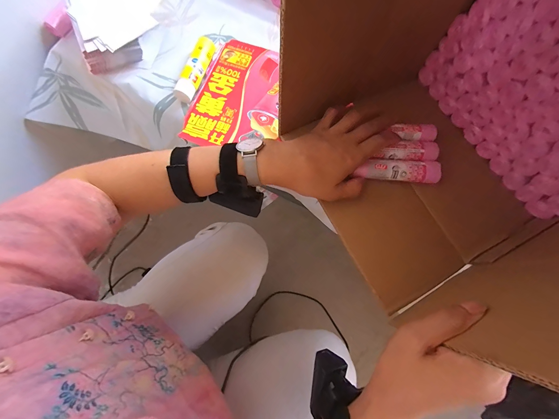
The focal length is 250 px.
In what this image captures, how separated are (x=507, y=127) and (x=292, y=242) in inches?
22.48

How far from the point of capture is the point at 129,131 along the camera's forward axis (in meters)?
0.454

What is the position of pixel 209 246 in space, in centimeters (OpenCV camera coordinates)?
(-11.8, 6.3, 42.6)

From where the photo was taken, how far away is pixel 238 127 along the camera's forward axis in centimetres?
37.7

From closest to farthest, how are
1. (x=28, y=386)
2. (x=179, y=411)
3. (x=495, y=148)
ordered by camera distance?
(x=28, y=386) < (x=179, y=411) < (x=495, y=148)

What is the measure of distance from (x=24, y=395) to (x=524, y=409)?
577 millimetres

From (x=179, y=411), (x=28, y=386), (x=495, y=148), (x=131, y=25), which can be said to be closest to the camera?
(x=28, y=386)

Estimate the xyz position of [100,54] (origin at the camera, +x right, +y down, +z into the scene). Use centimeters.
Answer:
(-25.6, -22.3, 36.0)

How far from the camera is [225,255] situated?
42.9cm

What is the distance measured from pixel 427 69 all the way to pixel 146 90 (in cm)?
43.9

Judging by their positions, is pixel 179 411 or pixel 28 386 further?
pixel 179 411

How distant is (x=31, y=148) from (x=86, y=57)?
234mm

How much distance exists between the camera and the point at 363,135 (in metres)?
0.318

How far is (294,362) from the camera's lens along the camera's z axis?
0.447m

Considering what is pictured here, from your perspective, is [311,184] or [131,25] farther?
[131,25]

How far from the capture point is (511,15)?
0.276 metres

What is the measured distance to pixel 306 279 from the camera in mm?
780

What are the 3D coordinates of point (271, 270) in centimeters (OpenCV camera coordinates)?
(-2.4, 19.0, 77.7)

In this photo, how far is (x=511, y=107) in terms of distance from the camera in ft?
1.022

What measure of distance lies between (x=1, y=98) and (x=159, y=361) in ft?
1.449

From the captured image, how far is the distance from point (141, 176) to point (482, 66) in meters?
0.442

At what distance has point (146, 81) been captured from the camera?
1.290 ft

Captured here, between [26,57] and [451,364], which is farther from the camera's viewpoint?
[26,57]
